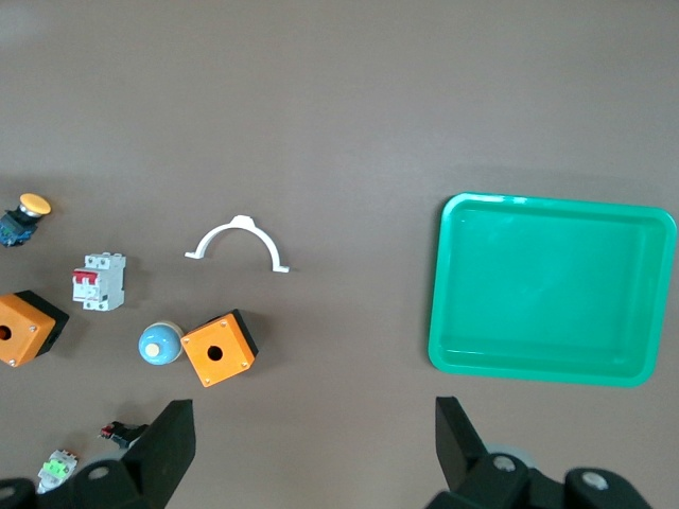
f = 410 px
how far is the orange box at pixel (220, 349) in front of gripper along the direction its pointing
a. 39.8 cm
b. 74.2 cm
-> a. 39.8 cm
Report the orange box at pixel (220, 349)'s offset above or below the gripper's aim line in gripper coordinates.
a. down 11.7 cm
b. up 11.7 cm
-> a. down 11.7 cm
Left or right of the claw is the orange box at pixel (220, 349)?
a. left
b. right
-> a. left
